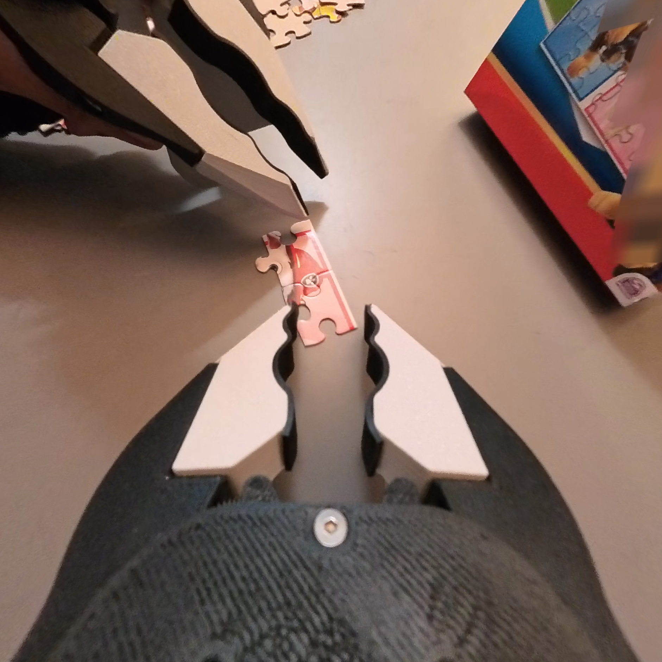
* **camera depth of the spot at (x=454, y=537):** 4.9cm
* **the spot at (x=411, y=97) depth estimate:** 22.1cm
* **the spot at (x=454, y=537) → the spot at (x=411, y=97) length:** 28.1cm
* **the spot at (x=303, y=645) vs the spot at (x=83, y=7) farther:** The spot at (x=83, y=7)
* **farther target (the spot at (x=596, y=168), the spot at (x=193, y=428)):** The spot at (x=596, y=168)
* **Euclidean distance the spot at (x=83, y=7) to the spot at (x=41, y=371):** 16.1cm
